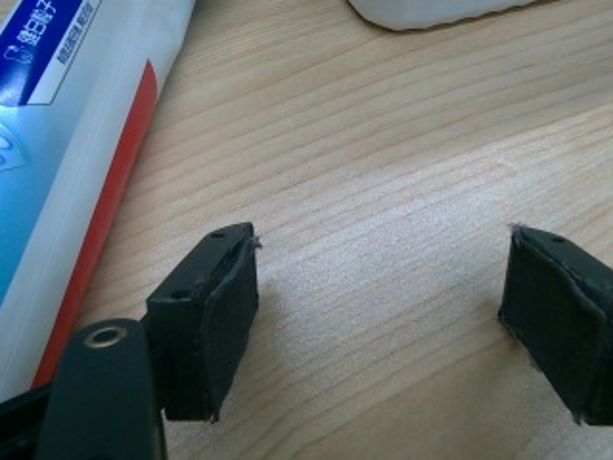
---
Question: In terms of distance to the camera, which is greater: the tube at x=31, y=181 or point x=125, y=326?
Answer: The tube at x=31, y=181

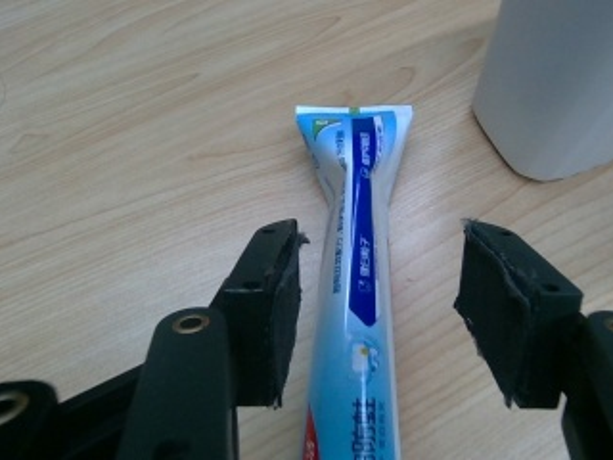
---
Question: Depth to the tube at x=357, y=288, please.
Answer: 5.8 inches

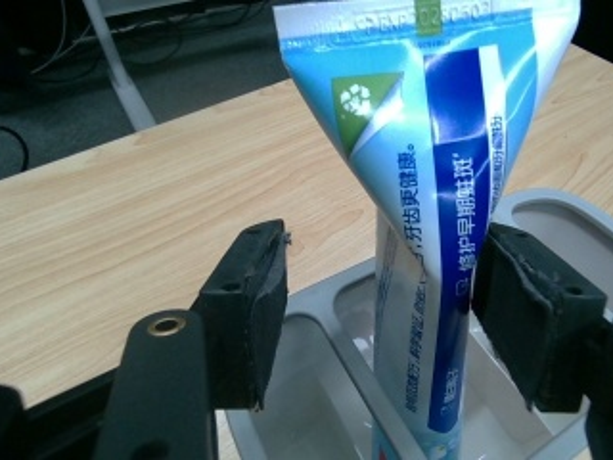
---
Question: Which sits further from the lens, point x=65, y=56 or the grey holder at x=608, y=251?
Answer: Point x=65, y=56

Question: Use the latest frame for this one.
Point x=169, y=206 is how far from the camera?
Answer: 12.3 inches

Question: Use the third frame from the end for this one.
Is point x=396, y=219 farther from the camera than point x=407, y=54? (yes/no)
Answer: No

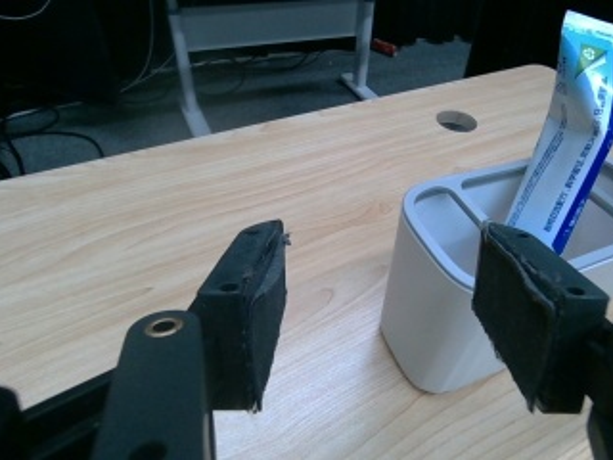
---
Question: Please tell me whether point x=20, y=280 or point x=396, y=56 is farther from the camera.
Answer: Point x=396, y=56

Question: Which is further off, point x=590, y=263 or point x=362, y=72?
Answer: Point x=362, y=72

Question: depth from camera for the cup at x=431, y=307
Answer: 7.9 inches

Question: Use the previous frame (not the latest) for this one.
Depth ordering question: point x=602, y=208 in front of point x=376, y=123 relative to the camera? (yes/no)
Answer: No

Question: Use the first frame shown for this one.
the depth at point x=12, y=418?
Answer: 2.4 inches

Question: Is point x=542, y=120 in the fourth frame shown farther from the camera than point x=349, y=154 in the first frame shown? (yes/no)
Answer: Yes

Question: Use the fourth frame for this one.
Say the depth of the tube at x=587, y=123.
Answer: 7.5 inches

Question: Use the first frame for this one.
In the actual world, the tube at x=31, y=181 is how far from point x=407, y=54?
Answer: 5.0 inches

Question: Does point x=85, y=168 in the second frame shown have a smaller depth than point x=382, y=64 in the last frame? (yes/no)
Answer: Yes

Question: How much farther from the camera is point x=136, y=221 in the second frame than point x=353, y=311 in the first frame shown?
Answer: 4.5 inches

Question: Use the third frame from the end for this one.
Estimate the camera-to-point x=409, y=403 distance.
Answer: 6.6 inches

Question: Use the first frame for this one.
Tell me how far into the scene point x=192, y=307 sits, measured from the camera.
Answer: 2.6 inches

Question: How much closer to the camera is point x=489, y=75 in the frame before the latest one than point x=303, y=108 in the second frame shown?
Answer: 5.7 inches

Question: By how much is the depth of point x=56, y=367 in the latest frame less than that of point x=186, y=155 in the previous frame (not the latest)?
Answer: 3.1 inches

